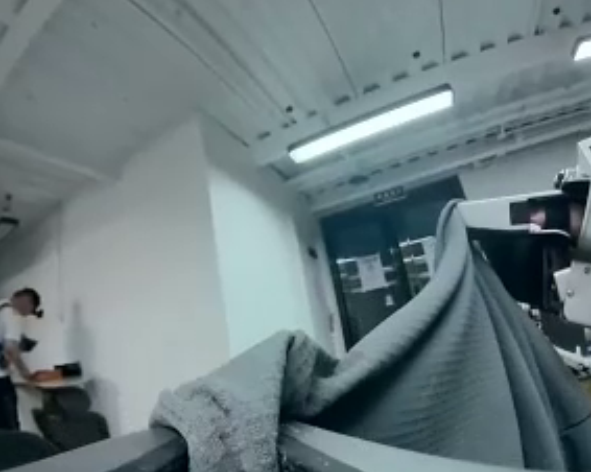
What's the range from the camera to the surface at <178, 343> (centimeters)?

188.9 cm

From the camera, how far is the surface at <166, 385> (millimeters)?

1868 mm

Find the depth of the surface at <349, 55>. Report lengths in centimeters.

207.6 cm

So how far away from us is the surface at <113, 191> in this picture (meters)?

2.436 m

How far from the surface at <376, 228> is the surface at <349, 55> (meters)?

2.585 m

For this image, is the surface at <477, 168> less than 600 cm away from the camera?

yes

